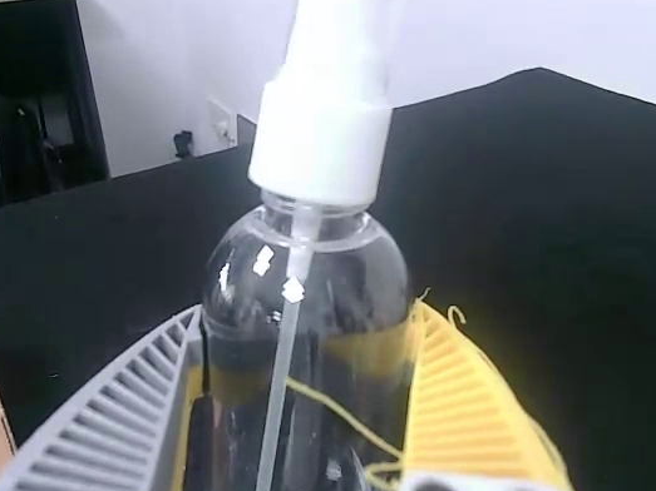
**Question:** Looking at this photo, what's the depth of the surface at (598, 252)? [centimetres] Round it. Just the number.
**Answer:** 46

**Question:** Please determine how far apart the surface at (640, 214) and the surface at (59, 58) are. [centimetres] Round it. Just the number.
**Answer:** 129

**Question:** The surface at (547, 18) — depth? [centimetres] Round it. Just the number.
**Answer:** 78

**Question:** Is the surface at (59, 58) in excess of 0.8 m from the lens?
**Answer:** yes

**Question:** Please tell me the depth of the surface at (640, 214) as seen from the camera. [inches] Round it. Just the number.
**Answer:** 20

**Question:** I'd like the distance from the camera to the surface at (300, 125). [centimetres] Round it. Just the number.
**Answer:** 9

